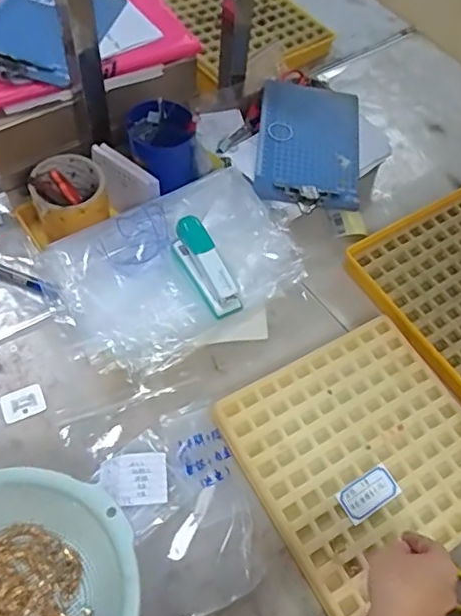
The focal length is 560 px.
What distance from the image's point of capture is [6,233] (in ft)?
2.47

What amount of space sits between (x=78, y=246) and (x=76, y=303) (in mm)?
69

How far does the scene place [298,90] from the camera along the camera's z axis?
0.85 metres

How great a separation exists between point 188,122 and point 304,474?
0.44 m

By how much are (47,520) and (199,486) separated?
156mm

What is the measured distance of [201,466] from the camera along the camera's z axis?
613mm

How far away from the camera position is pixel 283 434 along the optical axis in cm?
62.1

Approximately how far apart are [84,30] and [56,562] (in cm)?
58.6

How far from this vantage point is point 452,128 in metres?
0.93

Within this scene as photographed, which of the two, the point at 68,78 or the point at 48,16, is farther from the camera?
the point at 48,16

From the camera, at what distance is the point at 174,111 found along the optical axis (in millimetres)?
713

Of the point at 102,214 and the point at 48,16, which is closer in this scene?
the point at 102,214

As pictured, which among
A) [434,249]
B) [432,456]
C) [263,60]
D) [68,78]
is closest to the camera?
[432,456]

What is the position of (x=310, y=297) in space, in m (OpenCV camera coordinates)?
(0.107, -0.014, 0.740)

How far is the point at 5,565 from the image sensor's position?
545 millimetres

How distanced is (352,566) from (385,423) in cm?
16.0

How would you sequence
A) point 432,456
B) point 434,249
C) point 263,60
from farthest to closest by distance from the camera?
point 263,60, point 434,249, point 432,456

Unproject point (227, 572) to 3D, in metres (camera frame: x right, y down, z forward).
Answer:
(-0.003, 0.268, 0.564)

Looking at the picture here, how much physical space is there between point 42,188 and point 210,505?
413 millimetres

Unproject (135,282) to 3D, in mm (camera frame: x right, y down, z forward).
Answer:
(-113, -31, 670)

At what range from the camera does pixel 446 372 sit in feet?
2.24

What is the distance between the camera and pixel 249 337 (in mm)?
693

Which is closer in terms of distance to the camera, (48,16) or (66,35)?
(66,35)
